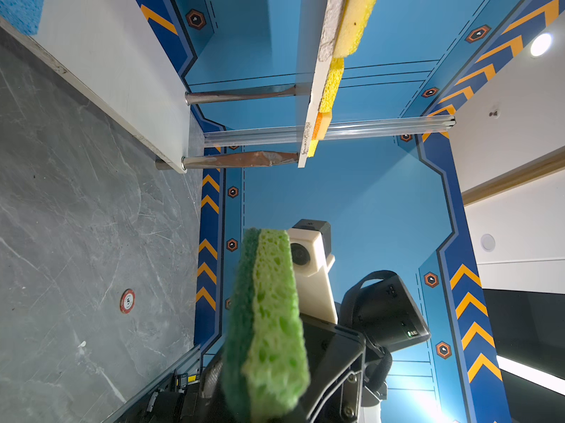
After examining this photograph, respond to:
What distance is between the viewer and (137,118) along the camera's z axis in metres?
0.36

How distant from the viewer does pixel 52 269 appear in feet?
0.88

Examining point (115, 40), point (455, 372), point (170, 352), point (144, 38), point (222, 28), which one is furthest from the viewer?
point (455, 372)

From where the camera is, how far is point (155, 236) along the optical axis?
519 mm

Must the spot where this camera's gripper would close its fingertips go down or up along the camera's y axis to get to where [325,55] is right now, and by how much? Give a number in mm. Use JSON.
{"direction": "up", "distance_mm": 195}

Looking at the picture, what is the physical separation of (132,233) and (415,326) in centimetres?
46.3

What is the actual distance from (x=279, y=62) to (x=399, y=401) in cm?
99.9

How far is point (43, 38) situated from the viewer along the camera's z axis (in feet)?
0.66

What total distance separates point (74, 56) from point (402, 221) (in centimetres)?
94.5

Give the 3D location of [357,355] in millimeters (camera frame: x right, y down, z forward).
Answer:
(49, 90, 169)

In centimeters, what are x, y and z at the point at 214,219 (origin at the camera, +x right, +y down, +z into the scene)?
(-26.8, 3.0, 89.9)

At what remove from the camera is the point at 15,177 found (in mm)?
226

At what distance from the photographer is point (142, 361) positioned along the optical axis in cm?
46.0

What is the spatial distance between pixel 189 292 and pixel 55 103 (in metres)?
0.58

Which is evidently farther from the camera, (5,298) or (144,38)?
(144,38)

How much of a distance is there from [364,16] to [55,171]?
0.38 metres

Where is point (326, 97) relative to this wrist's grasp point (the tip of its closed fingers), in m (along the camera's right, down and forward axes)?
(0.066, -0.184, 0.214)

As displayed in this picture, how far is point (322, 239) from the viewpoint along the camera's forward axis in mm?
207

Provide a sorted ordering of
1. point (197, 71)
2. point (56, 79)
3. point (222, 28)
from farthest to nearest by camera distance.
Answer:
point (197, 71) > point (222, 28) > point (56, 79)

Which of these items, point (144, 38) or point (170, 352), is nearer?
point (144, 38)

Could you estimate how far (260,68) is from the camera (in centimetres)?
67.2

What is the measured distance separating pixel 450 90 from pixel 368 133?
0.26 meters

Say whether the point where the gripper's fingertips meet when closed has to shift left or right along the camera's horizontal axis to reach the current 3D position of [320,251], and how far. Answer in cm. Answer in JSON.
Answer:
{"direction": "right", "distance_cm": 4.3}

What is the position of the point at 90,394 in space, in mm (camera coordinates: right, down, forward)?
(-289, 259, 328)

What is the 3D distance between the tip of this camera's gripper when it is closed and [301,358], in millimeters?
35

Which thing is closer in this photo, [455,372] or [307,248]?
[307,248]

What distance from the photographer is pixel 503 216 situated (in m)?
2.09
